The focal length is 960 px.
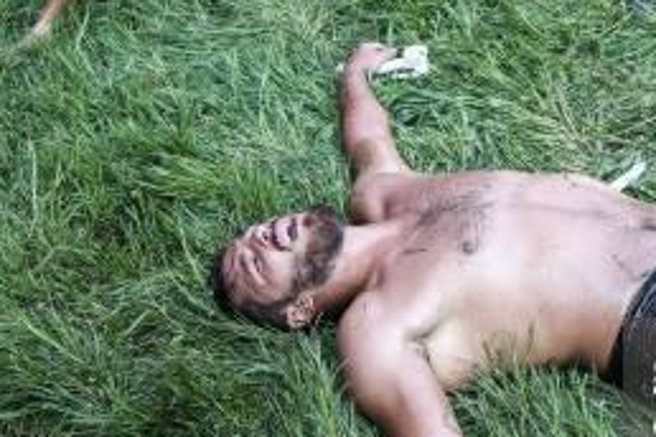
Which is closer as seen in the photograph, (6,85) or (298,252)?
(298,252)

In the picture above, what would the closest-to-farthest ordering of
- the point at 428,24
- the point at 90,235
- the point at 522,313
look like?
the point at 522,313 < the point at 90,235 < the point at 428,24

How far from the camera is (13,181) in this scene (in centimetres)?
288

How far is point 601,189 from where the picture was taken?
2.24m

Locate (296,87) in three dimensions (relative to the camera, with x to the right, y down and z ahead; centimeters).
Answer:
(-9, -42, 310)

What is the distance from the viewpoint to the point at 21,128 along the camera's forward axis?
3.07 m

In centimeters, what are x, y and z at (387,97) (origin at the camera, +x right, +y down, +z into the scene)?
(19, -38, 299)

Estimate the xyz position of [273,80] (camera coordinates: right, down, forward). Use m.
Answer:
(-0.17, -0.44, 3.13)

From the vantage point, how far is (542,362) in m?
2.05

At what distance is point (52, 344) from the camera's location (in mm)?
2365

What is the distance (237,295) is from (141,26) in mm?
1470

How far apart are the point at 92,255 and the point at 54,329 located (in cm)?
26

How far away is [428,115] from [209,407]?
1.21 metres

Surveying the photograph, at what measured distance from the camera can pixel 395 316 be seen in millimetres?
2030

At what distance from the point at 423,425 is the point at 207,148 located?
4.20ft

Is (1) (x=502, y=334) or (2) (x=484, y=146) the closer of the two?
(1) (x=502, y=334)

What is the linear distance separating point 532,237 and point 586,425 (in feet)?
1.39

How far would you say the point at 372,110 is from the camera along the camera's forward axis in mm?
2846

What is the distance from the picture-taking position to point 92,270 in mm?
2613

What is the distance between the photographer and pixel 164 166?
2.82 metres

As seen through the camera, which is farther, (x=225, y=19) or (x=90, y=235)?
(x=225, y=19)

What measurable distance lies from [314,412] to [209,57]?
5.14 feet

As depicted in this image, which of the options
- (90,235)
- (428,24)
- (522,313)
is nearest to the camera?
(522,313)
